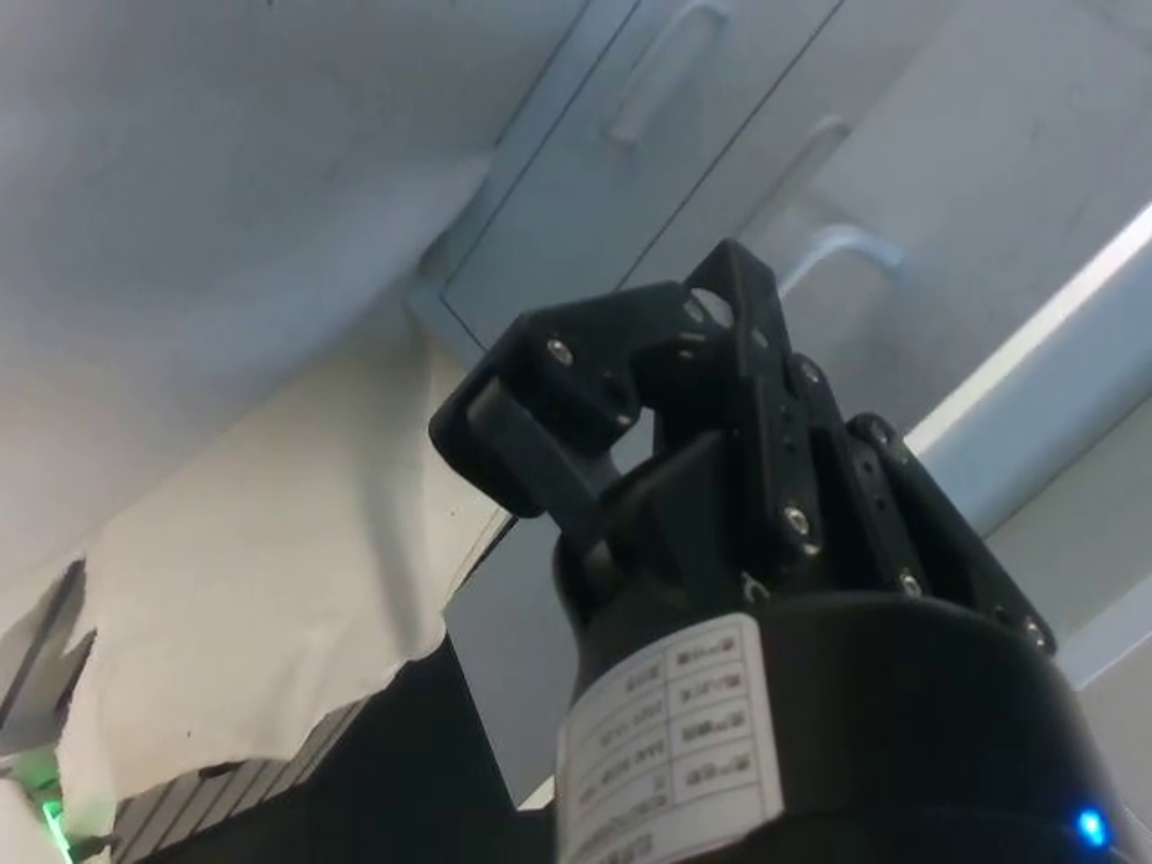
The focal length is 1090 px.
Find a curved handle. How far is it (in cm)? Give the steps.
Location: (677, 49)
Endpoints: (641, 53), (681, 84)
Apparent size = √((681 − 641)² + (84 − 53)²) = 51 px
Real size ≈ 2.2 cm
Depth = focal length × real size ÷ apparent size = 1090 × 2.2 ÷ 51 = 47.0 cm
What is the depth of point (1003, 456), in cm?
40.6
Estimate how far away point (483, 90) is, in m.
0.490
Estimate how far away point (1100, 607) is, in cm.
39.1
